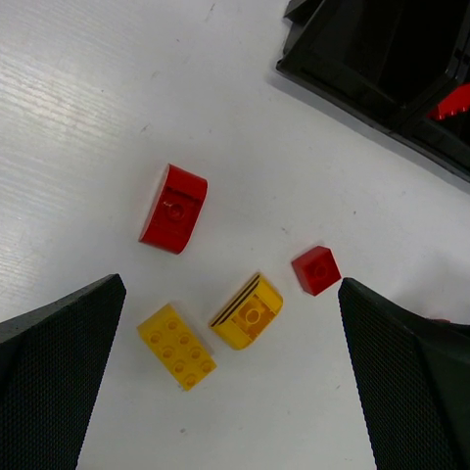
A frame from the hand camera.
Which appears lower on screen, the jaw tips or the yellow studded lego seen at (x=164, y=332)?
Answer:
The yellow studded lego seen at (x=164, y=332)
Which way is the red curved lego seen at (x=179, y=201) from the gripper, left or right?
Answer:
Left
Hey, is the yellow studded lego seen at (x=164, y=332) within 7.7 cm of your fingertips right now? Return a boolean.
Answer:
False
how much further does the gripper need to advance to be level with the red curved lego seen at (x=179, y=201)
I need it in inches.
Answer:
4.7 in
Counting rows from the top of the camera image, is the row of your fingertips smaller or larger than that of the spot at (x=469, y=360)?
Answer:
Smaller
